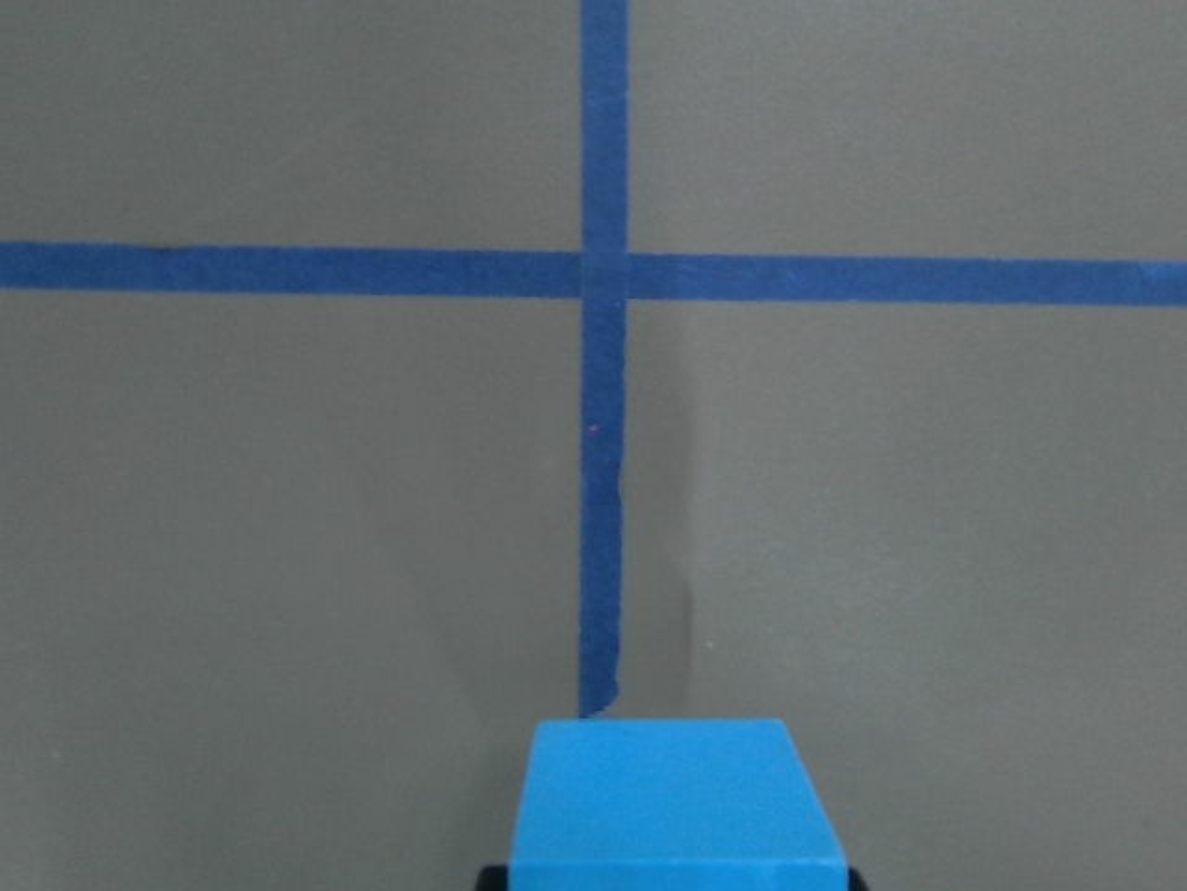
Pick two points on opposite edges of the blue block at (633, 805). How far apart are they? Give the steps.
Physical size ≈ 4.7 cm
Opposite edges: (522, 805), (820, 805)
Apparent size = 820 − 522 = 298 px
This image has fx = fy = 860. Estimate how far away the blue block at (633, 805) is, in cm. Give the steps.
Depth = focal length × physical size ÷ apparent size = 860 × 4.7 ÷ 298 = 13.6 cm
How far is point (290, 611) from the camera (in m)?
0.200
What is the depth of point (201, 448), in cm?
19.2
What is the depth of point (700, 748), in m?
0.152
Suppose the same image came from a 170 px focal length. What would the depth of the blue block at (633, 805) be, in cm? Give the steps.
Depth = focal length × physical size ÷ apparent size = 170 × 4.7 ÷ 298 = 2.7 cm
